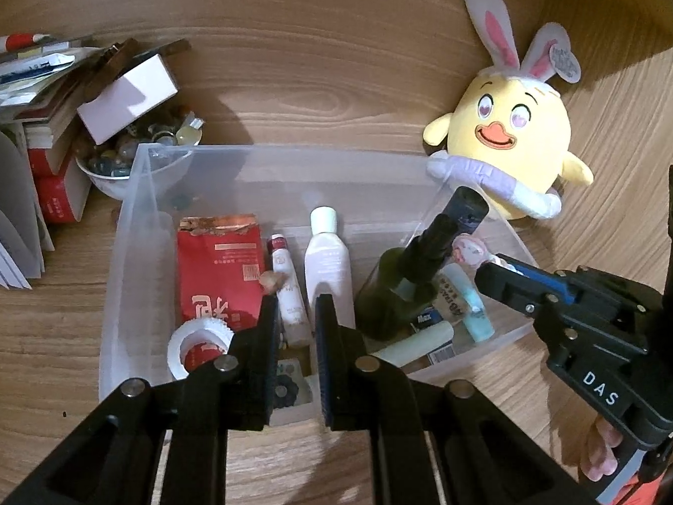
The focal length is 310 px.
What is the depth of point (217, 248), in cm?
18.6
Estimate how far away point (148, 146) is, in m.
0.17
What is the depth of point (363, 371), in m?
0.07
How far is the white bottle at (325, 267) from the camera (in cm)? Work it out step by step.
True size ≈ 3.3 cm
Edges: (304, 270), (350, 265)
Apparent size = √((350 − 304)² + (270 − 265)²) = 46 px
Distance = focal length × true size ÷ apparent size = 310 × 3.3 ÷ 46 = 22.2 cm
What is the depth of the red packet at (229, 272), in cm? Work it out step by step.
True size ≈ 5.6 cm
Edges: (178, 275), (267, 271)
Apparent size = √((267 − 178)² + (275 − 271)²) = 89 px
Distance = focal length × true size ÷ apparent size = 310 × 5.6 ÷ 89 = 19.5 cm
